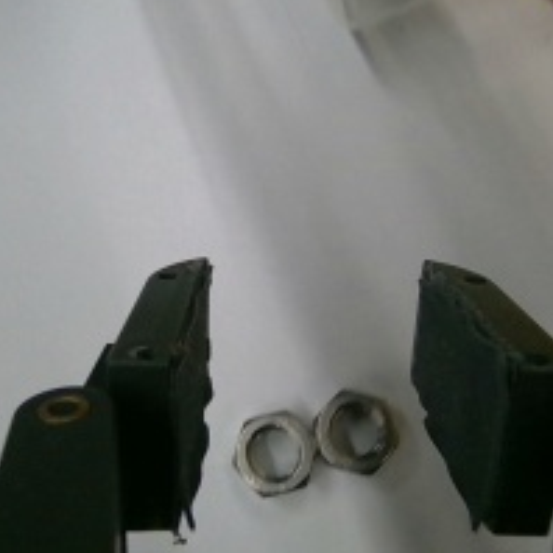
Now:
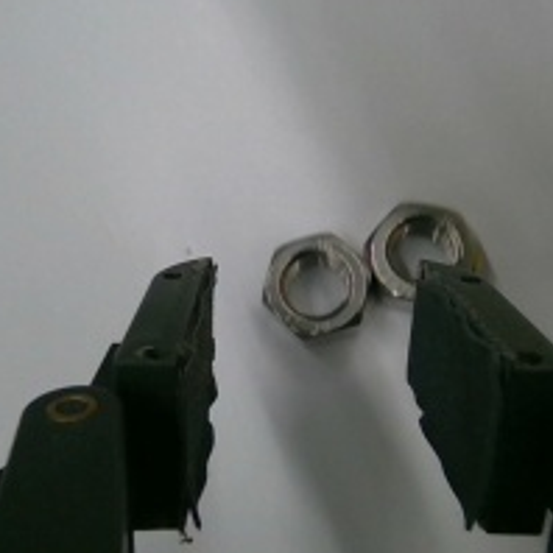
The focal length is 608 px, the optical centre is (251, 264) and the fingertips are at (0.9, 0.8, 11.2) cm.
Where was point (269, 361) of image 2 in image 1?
[240, 514]
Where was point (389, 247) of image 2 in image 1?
[331, 426]
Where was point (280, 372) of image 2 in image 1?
[247, 521]
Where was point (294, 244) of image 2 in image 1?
[259, 418]
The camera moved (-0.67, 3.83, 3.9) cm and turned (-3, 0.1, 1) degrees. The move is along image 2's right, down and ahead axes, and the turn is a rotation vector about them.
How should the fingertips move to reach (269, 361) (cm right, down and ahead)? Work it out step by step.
Match in image 1: (240, 514)
Lens distortion: small
With the camera's turn undone = (240, 514) rotated by (3, -0.1, -1) degrees = (243, 478)
Disparity in y = 478 − 361 = 117 px
Pixels from centre = 478 − 264 = 214 px
Depth = (focal length × move down − pixels from centre × move ahead) ÷ disparity = (608 × 3.83 − 214 × 3.9) ÷ 117 = (2328.64 − 834.6) ÷ 117 = 1494.04 ÷ 117 = 12.8 cm
Right of the camera = (x − centre x) × depth ÷ focal length = (269 − 251) × 12.8 ÷ 608 = 0.4 cm
Down from the camera = (y − centre y) × depth ÷ focal length = (361 − 264) × 12.8 ÷ 608 = 2.0 cm
From the fingertips = (right, down, depth) − fingertips = (0.4, 2.0, 12.8) − (0.9, 0.8, 11.2) = (-0.5, 1.2, 1.6) cm
Between the fingers? maybe
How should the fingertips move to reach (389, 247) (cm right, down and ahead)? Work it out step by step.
Match in image 1: (331, 426)
Lens distortion: small
With the camera's turn undone = (331, 426) rotated by (3, -0.1, -1) degrees = (331, 391)
Disparity in y = 391 − 247 = 144 px
Pixels from centre = 391 − 264 = 127 px
Depth = (focal length × move down − pixels from centre × move ahead) ÷ disparity = (608 × 3.83 − 127 × 3.9) ÷ 144 = (2328.64 − 495.3) ÷ 144 = 1833.34 ÷ 144 = 12.7 cm
Right of the camera = (x − centre x) × depth ÷ focal length = (389 − 251) × 12.7 ÷ 608 = 2.9 cm
Down from the camera = (y − centre y) × depth ÷ focal length = (247 − 264) × 12.7 ÷ 608 = -0.4 cm
From the fingertips = (right, down, depth) − fingertips = (2.9, -0.4, 12.7) − (0.9, 0.8, 11.2) = (2.0, -1.2, 1.5) cm
Between the fingers? no
